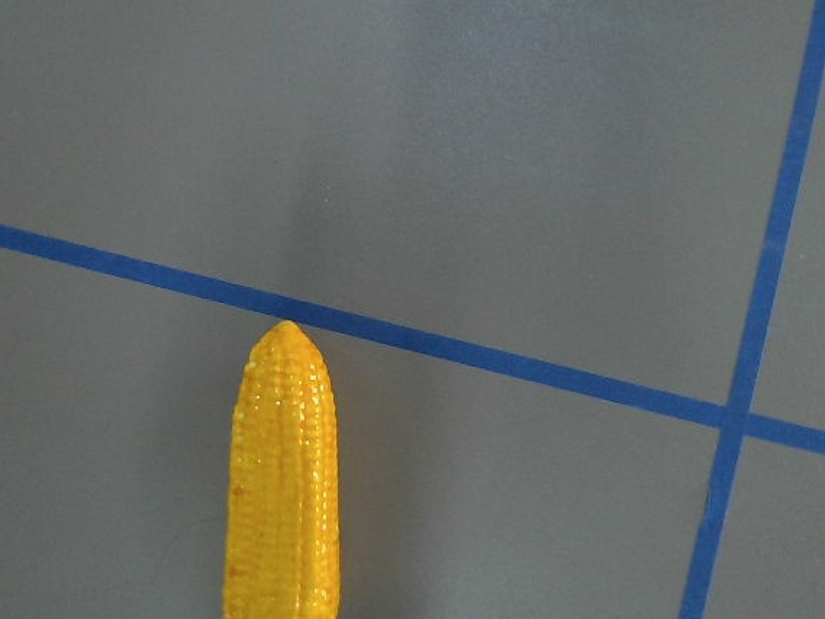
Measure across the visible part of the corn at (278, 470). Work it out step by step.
Real size ≈ 4.2 cm
Edge pixels: (229, 470), (337, 470)
Size in the image = 337 - 229 = 108 px
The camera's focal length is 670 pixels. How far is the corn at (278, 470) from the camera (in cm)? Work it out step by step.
Depth = focal length · real size / size in the image = 670 · 4.2 / 108 = 26.1 cm
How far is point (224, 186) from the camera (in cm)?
30.5
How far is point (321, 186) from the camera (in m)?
0.304
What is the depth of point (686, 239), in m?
0.297
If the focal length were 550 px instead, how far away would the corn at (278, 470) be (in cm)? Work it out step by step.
Depth = focal length · real size / size in the image = 550 · 4.2 / 108 = 21.4 cm
